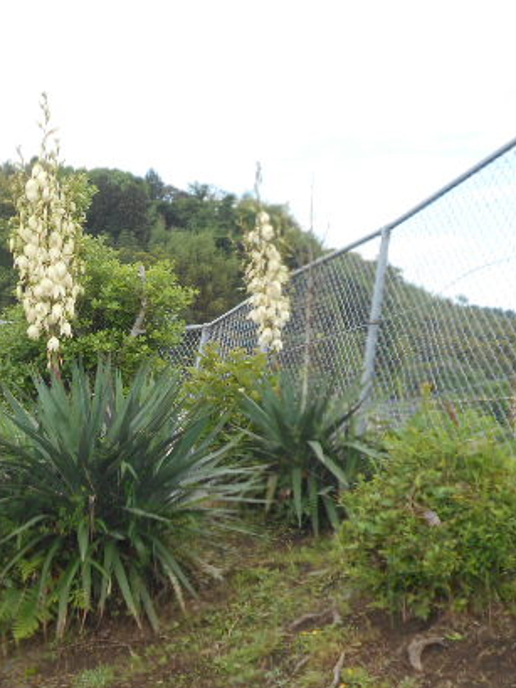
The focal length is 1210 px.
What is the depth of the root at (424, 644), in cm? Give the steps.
Edges: (440, 636), (413, 670)
True span ≈ 12.4 cm
Span in pixels = sqrt((440 - 413)^2 + (670 - 636)^2) = 43 px
Distance = focal length * true span / span in pixels = 1210 * 12.4 / 43 = 348.9 cm
